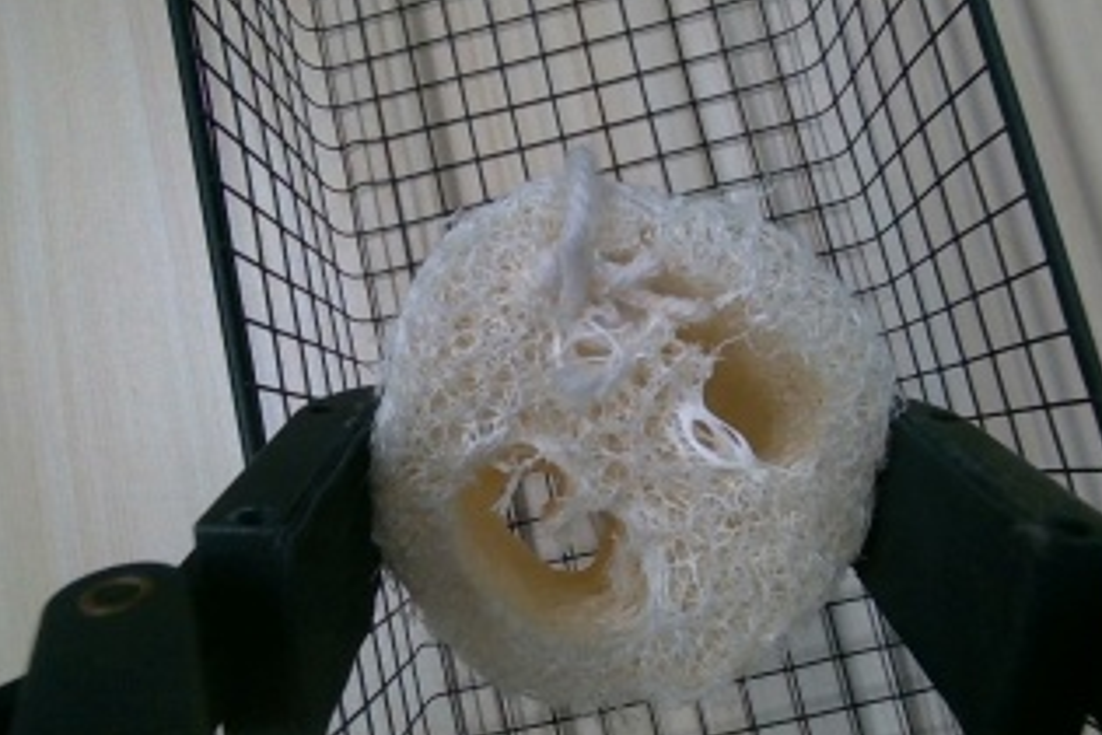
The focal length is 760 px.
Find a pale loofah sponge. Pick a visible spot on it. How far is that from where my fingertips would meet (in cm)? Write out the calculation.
Where the fingertips would meet: at (604, 425), depth ≈ 11.2 cm
Pale loofah sponge: at (634, 355), depth ≈ 7.0 cm
Ahead = object depth - fingertip depth = 7.0 - 11.2 = -4.2 cm
Right of the fingertips ≈ -0.1 cm
Down from the fingertips ≈ -0.9 cm
Distance = √(ahead² + right² + down²) = √((-4.2)² + (-0.1)² + (-0.9)²) = 4.3 cm
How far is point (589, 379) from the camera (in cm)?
6.9
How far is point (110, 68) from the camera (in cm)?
23.4
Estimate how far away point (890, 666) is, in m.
0.20
